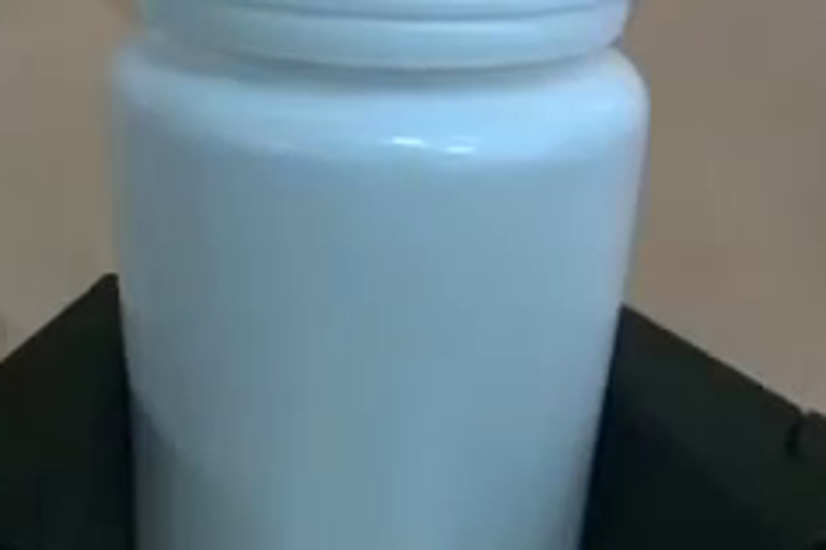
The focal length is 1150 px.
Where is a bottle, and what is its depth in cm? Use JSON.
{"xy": [379, 96], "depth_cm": 6.6}
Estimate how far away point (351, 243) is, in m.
0.067
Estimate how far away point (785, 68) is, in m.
0.130
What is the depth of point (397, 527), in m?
0.074
